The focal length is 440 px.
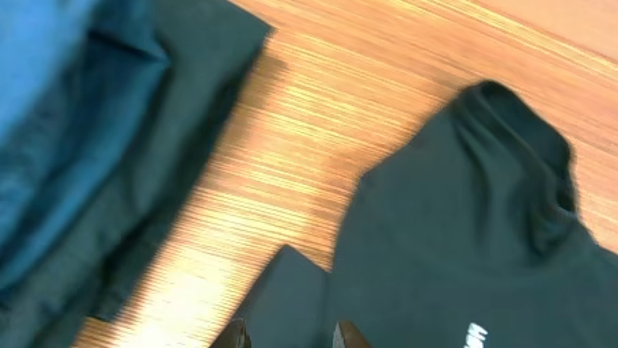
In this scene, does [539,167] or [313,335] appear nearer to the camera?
[313,335]

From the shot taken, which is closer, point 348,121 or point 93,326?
point 93,326

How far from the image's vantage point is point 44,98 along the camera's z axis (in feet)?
0.574

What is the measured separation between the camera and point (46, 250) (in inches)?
7.81

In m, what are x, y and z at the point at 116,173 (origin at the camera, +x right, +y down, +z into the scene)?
(-0.097, 0.000, 0.219)

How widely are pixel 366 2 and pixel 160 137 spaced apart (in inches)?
8.66

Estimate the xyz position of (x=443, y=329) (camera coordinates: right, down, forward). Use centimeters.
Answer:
(9.2, 10.6, 30.0)

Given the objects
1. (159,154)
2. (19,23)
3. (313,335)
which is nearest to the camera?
(19,23)

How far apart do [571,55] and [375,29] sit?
18.8 cm

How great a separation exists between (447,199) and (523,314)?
0.098 m

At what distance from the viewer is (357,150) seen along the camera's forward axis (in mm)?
327

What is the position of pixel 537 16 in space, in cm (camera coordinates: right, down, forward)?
(20.1, -13.8, 39.5)

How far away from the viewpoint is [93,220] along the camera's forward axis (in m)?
0.210

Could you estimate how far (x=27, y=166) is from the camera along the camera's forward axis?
180 millimetres

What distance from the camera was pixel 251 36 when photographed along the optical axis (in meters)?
0.281

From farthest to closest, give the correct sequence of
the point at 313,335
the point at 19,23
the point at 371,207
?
the point at 371,207, the point at 313,335, the point at 19,23

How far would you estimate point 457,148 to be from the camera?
0.340m

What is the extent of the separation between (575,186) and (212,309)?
11.86 inches

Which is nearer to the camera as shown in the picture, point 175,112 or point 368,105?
point 175,112

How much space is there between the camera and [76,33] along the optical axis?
0.179m

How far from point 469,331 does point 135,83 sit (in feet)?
0.870

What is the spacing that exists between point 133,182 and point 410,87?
0.226 m

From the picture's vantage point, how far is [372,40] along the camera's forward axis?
35.9 centimetres
